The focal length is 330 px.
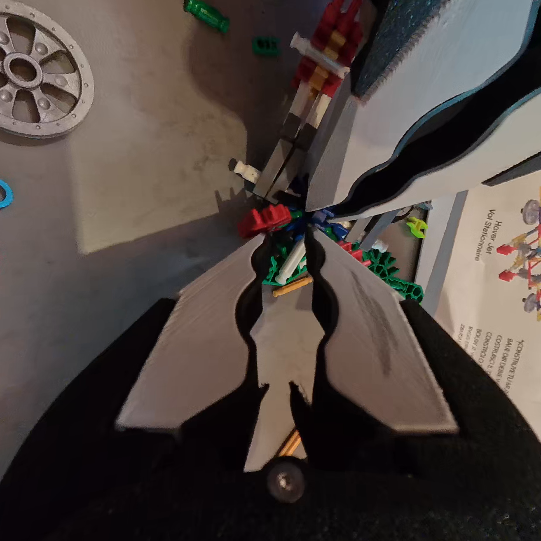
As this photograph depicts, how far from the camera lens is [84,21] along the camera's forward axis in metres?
0.120

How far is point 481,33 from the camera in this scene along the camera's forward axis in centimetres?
7.3

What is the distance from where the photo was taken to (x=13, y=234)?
0.118m

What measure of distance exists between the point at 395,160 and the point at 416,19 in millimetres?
55

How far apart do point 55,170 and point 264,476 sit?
0.400 ft

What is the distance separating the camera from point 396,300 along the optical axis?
3.67 inches

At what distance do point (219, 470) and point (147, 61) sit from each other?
0.465ft

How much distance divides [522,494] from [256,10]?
0.620ft

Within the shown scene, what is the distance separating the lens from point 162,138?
13.8 cm

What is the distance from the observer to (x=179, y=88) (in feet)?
0.456

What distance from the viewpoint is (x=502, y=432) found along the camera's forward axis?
60 mm

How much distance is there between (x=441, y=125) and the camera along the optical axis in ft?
0.373

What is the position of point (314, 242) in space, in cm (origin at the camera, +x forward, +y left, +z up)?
(12.3, -1.7, 1.0)

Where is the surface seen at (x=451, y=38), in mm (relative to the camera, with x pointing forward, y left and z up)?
(75, -43, 54)

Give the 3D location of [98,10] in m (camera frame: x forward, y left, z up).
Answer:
(0.121, 0.060, 0.092)

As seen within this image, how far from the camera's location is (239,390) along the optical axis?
7.0cm
